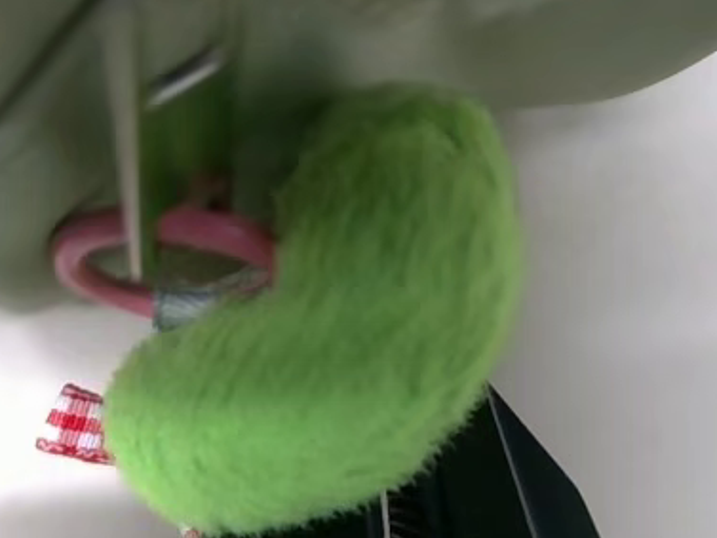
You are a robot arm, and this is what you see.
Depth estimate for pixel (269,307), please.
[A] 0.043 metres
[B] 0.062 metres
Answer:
B
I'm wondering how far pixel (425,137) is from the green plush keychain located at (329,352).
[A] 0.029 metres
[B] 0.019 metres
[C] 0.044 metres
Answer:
B
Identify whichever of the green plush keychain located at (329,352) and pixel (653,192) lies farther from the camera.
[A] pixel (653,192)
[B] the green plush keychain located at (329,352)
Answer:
A
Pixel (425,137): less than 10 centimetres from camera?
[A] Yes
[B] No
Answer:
A
